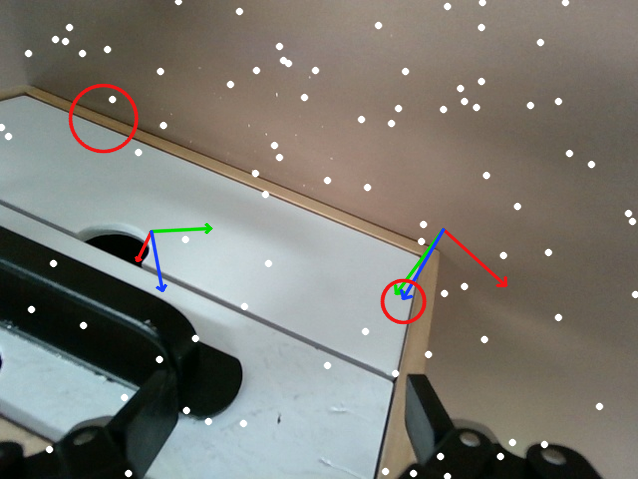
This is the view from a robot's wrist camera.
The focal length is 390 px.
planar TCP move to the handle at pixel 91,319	Left: 85mm, up: 28mm.
